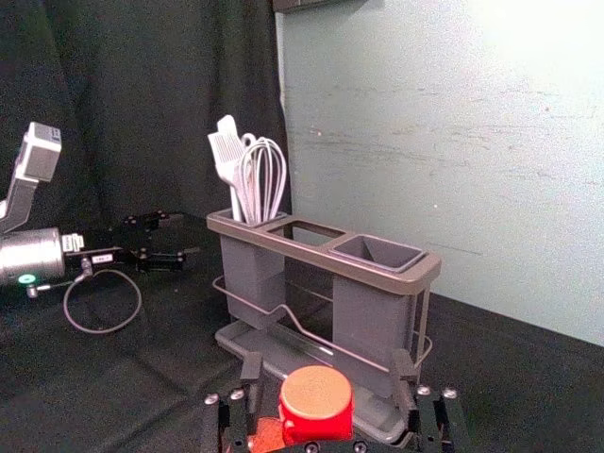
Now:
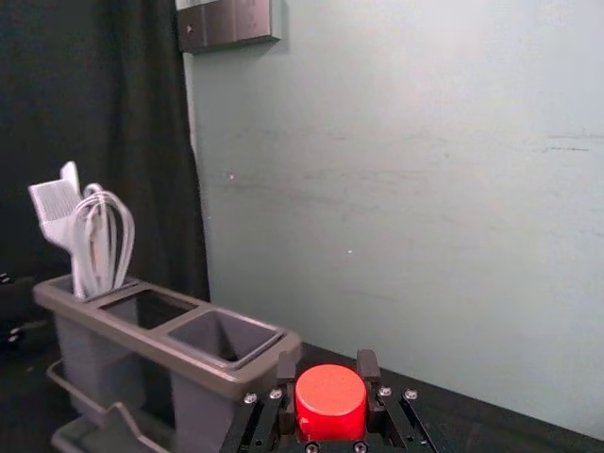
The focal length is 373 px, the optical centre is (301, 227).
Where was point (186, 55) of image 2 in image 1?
[278, 15]
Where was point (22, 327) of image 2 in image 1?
[183, 251]
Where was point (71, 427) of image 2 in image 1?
[228, 328]
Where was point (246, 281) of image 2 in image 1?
hidden
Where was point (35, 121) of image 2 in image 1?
[152, 84]
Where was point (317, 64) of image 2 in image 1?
[412, 19]
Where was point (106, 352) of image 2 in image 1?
[263, 270]
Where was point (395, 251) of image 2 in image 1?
[483, 206]
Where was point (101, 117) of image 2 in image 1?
[204, 78]
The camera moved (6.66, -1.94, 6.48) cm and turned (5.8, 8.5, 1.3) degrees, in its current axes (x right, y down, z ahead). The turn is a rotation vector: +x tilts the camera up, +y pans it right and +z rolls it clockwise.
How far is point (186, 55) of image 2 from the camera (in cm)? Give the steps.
In image 1: (278, 15)
Lens distortion: small
With the camera's turn undone = (278, 15) rotated by (-5.8, -8.5, -1.3) degrees = (220, 60)
Shift in x = 220 - 186 = 34 px
Pixels from centre = 220 - 301 = -81 px
Depth = (focal length * move right - pixels from centre * move ahead) / shift = (373 * 6.66 - (-81) * 6.48) / 34 = (2484.18 - (-524.88)) / 34 = 3009.06 / 34 = 88.5 cm
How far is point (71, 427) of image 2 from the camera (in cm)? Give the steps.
In image 1: (228, 328)
Lens distortion: small
With the camera's turn undone = (228, 328) rotated by (-5.8, -8.5, -1.3) degrees = (168, 378)
Shift in x = 168 - 71 = 97 px
Pixels from centre = 168 - 301 = -133 px
Depth = (focal length * move right - pixels from centre * move ahead) / shift = (373 * 6.66 - (-133) * 6.48) / 97 = (2484.18 - (-861.84)) / 97 = 3346.02 / 97 = 34.5 cm
